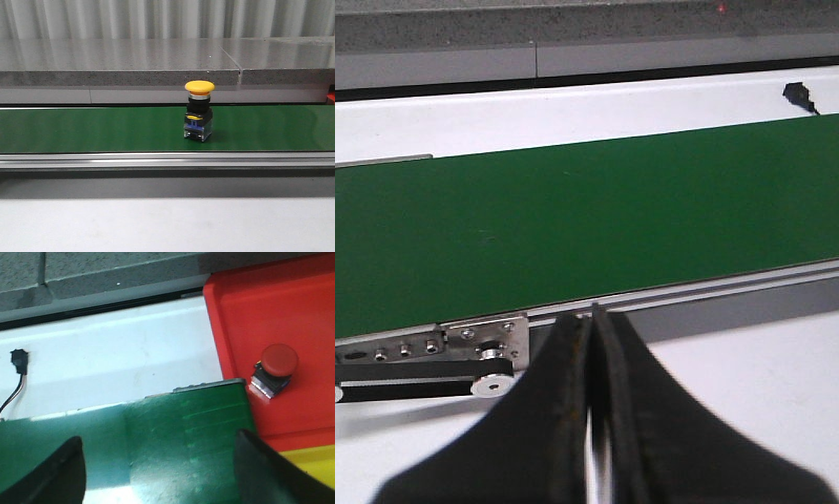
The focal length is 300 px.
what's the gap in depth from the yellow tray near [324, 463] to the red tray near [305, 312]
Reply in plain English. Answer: Around 78 millimeters, I think.
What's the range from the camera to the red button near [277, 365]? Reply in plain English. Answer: 326 millimeters, roughly.
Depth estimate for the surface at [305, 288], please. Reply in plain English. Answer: Roughly 443 millimeters from the viewpoint.
